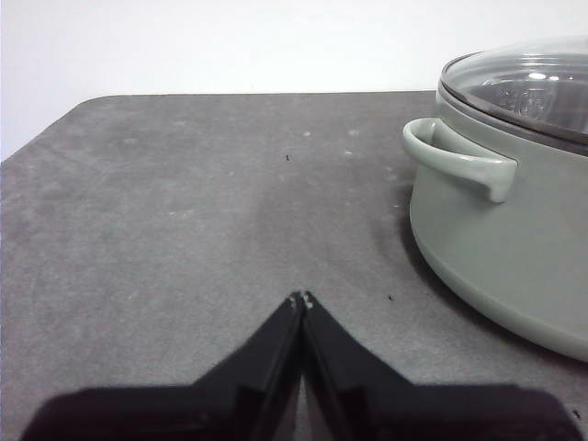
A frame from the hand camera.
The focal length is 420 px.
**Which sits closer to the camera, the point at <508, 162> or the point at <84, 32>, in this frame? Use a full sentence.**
For the point at <508, 162> versus the point at <84, 32>, closer to the camera is the point at <508, 162>.

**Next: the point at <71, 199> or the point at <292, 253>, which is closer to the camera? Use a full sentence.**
Comparing how far the point at <71, 199> and the point at <292, 253> are from the camera, the nearer is the point at <292, 253>.

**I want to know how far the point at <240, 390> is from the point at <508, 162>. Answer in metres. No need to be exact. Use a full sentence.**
From the point at <240, 390> to the point at <508, 162> it is 0.20 metres.

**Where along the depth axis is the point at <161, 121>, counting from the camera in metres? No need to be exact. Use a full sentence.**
The point at <161, 121> has a depth from the camera of 0.63 metres.

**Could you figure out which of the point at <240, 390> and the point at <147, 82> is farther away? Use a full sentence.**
When the point at <240, 390> and the point at <147, 82> are compared by camera distance, the farther is the point at <147, 82>.

